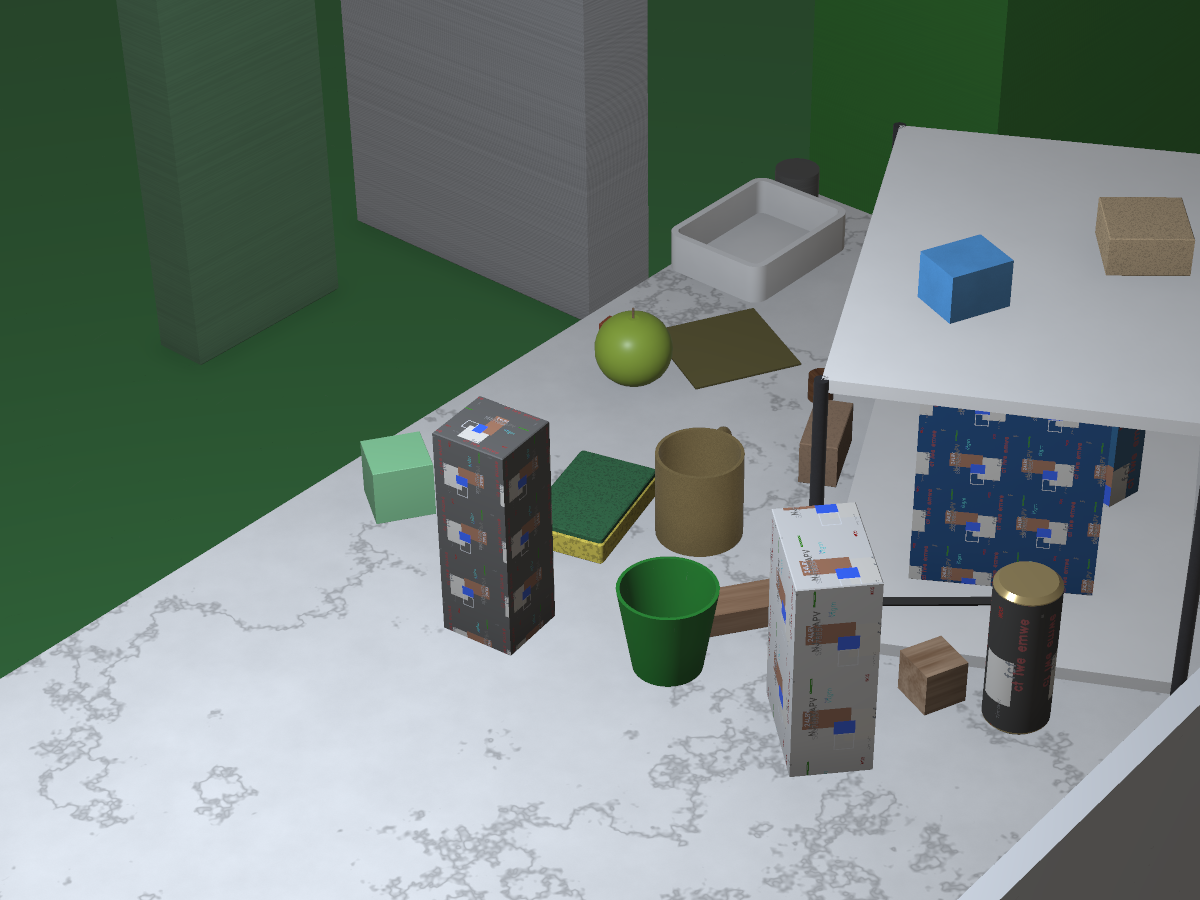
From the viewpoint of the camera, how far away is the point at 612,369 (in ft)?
7.835

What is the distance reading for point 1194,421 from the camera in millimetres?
1903

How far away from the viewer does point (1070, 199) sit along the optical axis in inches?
85.73

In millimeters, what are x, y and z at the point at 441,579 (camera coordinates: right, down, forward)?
(-128, 105, 2098)

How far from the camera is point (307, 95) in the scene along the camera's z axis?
3.575 meters

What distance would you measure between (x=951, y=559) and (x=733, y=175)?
1.981m

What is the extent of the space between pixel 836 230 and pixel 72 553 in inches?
46.07

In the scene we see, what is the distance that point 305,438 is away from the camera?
11.363 feet

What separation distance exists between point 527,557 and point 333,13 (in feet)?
8.714

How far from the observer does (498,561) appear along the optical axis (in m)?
2.046

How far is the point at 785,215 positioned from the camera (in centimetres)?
266.0

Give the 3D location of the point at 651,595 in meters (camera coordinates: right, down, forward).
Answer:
(0.041, 0.117, 2.084)

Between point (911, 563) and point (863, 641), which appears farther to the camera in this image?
point (911, 563)

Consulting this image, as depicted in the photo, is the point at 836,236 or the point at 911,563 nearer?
the point at 911,563

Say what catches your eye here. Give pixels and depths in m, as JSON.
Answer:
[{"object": "tray", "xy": [758, 239], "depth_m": 2.634}, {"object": "pencil", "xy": [936, 601], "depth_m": 2.119}]

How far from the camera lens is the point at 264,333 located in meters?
3.682

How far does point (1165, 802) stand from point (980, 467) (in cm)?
39.4

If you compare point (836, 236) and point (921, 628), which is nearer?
point (921, 628)
